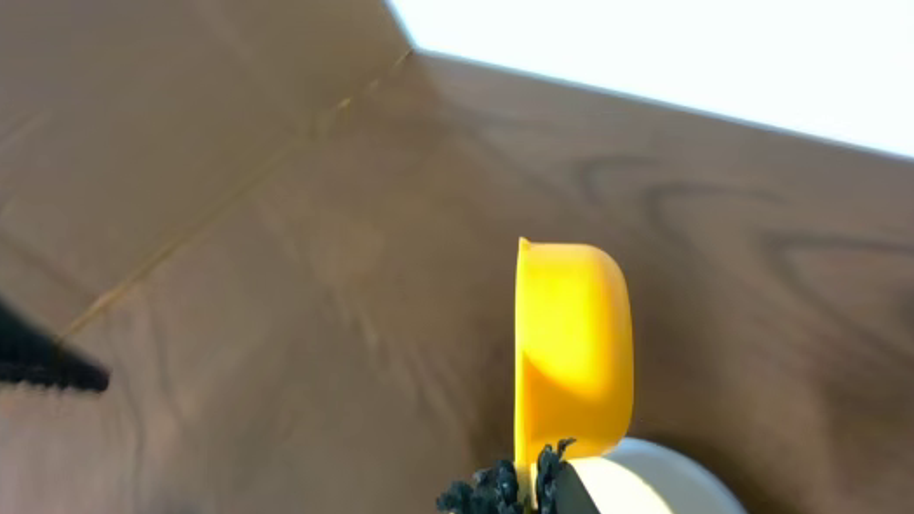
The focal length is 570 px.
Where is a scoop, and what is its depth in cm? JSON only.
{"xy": [570, 370], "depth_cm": 13.4}
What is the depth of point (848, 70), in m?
0.37
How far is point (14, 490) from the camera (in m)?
0.61
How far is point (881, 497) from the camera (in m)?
0.27
